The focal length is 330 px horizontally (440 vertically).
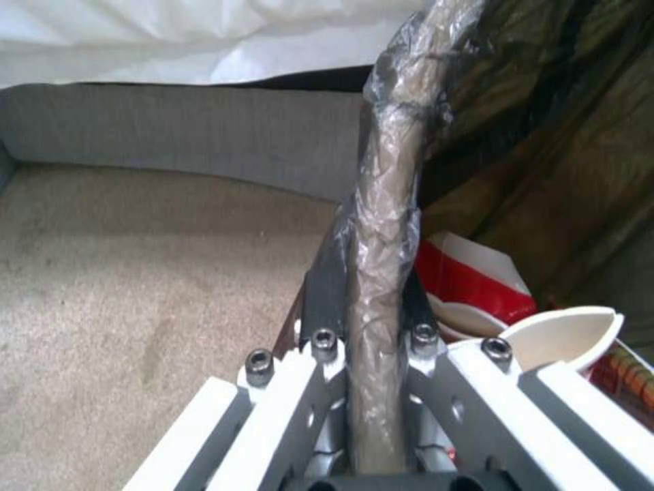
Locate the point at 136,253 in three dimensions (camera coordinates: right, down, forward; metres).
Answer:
(-0.303, 0.007, 0.533)

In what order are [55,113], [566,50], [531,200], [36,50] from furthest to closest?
[55,113] → [36,50] → [531,200] → [566,50]

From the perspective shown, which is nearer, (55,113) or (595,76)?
(595,76)

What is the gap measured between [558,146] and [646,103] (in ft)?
0.13

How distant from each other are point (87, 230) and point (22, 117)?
17.8 centimetres

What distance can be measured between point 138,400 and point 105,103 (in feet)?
1.18

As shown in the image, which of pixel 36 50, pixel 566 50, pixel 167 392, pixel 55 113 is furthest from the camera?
pixel 55 113

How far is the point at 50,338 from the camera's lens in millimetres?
449

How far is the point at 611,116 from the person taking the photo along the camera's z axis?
18.3 centimetres

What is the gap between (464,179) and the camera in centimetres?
22.6

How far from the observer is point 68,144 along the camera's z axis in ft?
1.90

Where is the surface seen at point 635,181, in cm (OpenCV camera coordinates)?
(18.1, -2.9, 19.1)

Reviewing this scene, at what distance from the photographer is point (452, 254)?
0.26 metres

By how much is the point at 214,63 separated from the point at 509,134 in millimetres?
302

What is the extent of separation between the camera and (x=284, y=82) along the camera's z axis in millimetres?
497

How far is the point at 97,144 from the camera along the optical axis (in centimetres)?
58.3

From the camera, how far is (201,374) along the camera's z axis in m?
0.46

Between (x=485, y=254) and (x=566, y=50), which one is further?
(x=485, y=254)

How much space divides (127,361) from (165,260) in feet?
0.43

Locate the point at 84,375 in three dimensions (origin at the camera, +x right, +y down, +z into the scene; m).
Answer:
(-0.317, 0.126, 0.433)

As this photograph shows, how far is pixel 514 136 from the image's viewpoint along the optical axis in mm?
202

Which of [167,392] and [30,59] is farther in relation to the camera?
[167,392]

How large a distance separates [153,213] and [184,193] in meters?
0.06
